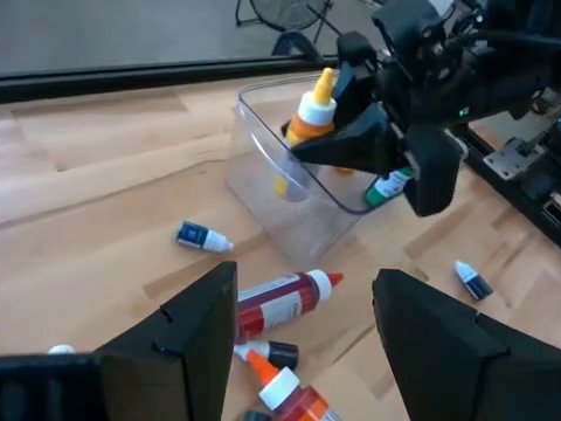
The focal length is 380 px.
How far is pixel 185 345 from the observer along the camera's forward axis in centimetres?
6.0

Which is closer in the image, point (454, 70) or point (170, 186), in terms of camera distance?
point (454, 70)

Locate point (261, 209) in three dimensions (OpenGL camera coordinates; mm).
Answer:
(-20, 1, -396)

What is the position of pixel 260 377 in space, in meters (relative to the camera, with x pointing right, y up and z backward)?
(-0.015, -0.125, -0.281)

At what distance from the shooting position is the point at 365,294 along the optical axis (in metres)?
0.398

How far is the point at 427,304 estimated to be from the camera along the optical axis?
8.0cm

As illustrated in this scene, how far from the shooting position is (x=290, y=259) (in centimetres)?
39.1

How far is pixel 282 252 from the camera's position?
0.392 m

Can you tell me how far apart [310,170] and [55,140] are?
0.250 metres

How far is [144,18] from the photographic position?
226.0cm

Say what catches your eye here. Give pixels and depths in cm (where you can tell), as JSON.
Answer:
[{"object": "clear tub", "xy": [284, 193]}, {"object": "red bottle", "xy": [284, 298], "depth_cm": 30.9}, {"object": "yellow cap", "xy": [324, 85], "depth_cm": 31.2}]

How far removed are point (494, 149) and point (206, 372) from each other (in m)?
0.806

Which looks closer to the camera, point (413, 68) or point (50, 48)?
point (413, 68)

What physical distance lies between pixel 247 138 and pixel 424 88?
0.159 metres

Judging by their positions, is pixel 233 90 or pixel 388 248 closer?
pixel 388 248

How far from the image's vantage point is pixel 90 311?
28.1 cm

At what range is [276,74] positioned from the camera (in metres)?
0.632

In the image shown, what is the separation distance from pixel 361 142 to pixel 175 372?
27.0cm
